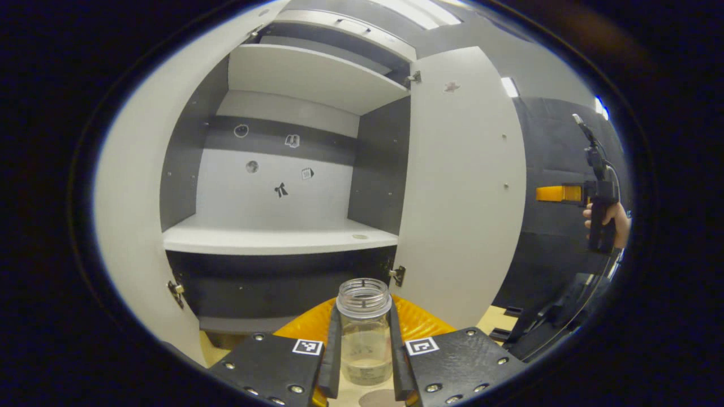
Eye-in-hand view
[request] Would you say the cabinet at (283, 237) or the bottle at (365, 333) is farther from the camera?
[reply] the cabinet
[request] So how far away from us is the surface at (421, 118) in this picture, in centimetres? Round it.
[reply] approx. 38 cm
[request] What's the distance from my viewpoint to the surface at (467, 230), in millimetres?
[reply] approx. 289 mm
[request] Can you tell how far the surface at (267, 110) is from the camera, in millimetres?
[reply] approx. 445 mm
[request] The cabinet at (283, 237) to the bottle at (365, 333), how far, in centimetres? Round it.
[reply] approx. 27 cm
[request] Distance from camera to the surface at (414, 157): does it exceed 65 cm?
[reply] no
